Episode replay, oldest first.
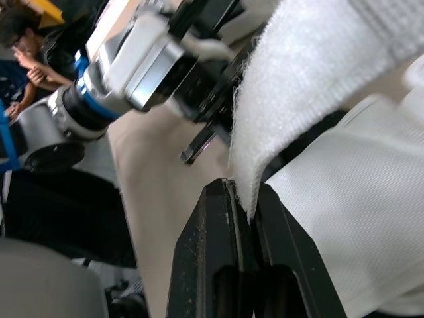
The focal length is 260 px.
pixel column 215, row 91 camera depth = 18 cm.
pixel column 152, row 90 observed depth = 15 cm.
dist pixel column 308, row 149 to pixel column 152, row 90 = 11 cm.
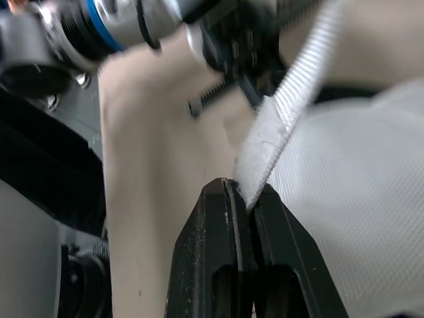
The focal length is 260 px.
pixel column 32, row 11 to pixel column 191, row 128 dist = 18 cm.
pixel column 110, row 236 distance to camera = 23 cm.
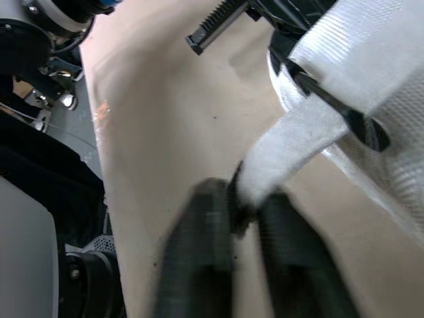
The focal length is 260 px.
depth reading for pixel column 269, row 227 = 7 cm.
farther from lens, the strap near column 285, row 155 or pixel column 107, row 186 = Pixel column 107, row 186.
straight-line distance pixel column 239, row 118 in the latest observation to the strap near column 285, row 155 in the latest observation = 10 cm.
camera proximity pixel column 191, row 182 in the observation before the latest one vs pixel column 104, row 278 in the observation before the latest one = Pixel column 191, row 182 in the observation before the latest one.
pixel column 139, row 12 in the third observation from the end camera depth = 20 cm.
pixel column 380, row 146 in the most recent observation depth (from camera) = 6 cm.
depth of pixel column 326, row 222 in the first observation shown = 16 cm.
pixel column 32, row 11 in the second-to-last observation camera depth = 24 cm.
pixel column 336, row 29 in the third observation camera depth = 8 cm.
